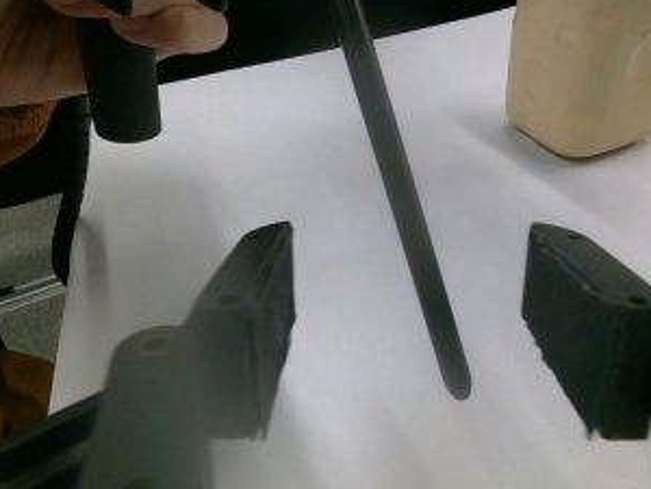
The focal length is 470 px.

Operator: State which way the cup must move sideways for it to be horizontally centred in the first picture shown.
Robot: left
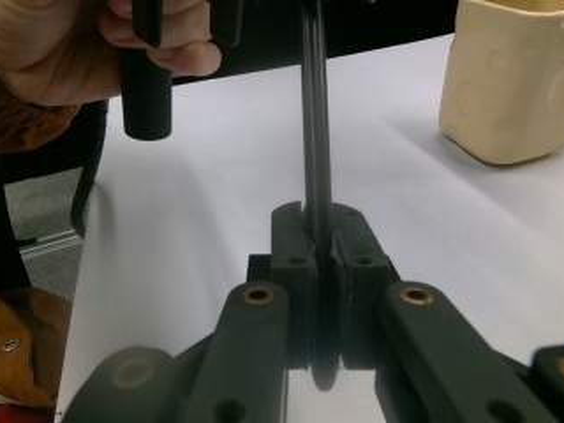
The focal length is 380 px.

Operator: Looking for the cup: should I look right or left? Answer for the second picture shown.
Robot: right
